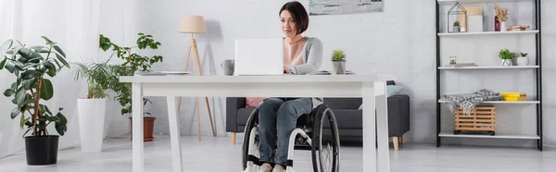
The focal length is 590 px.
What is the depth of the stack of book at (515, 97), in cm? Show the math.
Edge pixels: (501, 96), (526, 96)
Physical size: about 22.2 cm
Apparent size = 526 - 501 = 25 px
Depth = focal length * physical size / apparent size = 590 * 22.2 / 25 = 523.9 cm
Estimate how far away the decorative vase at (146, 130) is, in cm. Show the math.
Edge pixels: (129, 118), (155, 118)
Physical size: about 26.4 cm
Apparent size = 155 - 129 = 26 px
Depth = focal length * physical size / apparent size = 590 * 26.4 / 26 = 599.1 cm
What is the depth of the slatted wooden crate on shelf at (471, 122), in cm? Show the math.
Edge pixels: (454, 120), (495, 120)
Physical size: about 35.7 cm
Apparent size = 495 - 454 = 41 px
Depth = focal length * physical size / apparent size = 590 * 35.7 / 41 = 513.7 cm
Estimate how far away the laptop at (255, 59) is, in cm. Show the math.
Edge pixels: (234, 57), (283, 57)
Physical size: about 19.9 cm
Apparent size = 283 - 234 = 49 px
Depth = focal length * physical size / apparent size = 590 * 19.9 / 49 = 239.6 cm
